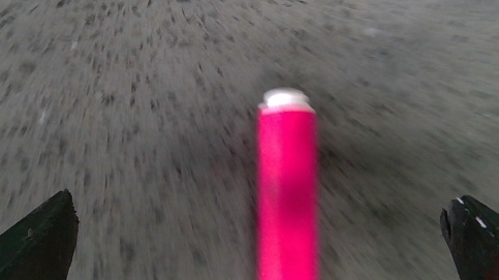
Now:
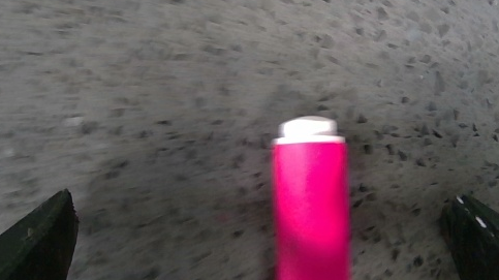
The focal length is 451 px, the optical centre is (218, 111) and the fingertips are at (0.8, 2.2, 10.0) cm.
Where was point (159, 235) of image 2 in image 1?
[164, 188]
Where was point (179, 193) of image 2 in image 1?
[181, 154]
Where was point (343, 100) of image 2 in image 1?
[316, 83]
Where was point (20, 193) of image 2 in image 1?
[50, 154]
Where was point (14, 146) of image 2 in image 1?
[46, 113]
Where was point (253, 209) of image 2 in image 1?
[241, 168]
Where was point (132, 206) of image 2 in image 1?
[142, 164]
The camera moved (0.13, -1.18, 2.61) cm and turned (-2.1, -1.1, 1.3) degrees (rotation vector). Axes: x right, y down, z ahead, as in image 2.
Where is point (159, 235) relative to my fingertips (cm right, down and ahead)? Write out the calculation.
In image 1: (164, 188)
Lens distortion: small
Corrected for the turn = (164, 188) rotated by (2.1, 1.1, -1.3) degrees = (175, 172)
Disparity in y = 172 - 235 = -63 px
Pixels from centre = 172 - 111 = 61 px
Depth = (focal length × move down - pixels from centre × move ahead) / disparity = (451 × (-1.18) - 61 × 2.61) / (-63) = (-532.18 - 159.21) / (-63) = -691.39 / (-63) = 11.0 cm
Right of the camera = (x - centre x) × depth / focal length = (159 - 218) × 11.0 / 451 = -1.4 cm
Down from the camera = (y - centre y) × depth / focal length = (235 - 111) × 11.0 / 451 = 3.0 cm
From the fingertips = (right, down, depth) - fingertips = (-1.4, 3.0, 11.0) - (0.8, 2.2, 10.0) = (-2.2, 0.8, 1.0) cm
Between the fingers? maybe
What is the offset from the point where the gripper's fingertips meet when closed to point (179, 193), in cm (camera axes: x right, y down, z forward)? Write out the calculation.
In image 1: (181, 154)
Lens distortion: small
Corrected for the turn = (181, 154) rotated by (2.1, 1.1, -1.3) degrees = (191, 138)
Disparity in y = 138 - 193 = -55 px
Pixels from centre = 138 - 111 = 27 px
Depth = (focal length × move down - pixels from centre × move ahead) / disparity = (451 × (-1.18) - 27 × 2.61) / (-55) = (-532.18 - 70.47) / (-55) = -602.65 / (-55) = 11.0 cm
Right of the camera = (x - centre x) × depth / focal length = (179 - 218) × 11.0 / 451 = -1.0 cm
Down from the camera = (y - centre y) × depth / focal length = (193 - 111) × 11.0 / 451 = 2.0 cm
From the fingertips = (right, down, depth) - fingertips = (-1.0, 2.0, 11.0) - (0.8, 2.2, 10.0) = (-1.8, -0.2, 1.0) cm
Between the fingers? maybe
